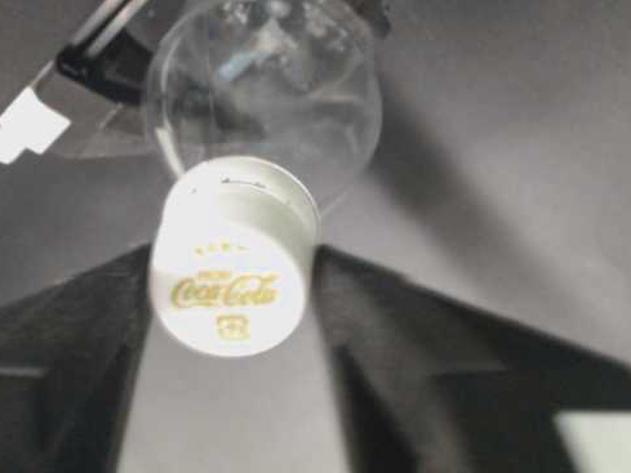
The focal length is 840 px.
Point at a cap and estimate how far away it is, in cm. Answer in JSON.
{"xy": [231, 264], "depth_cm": 14.9}
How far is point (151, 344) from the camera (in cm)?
41.2
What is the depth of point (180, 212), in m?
0.157
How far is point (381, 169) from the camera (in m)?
0.348
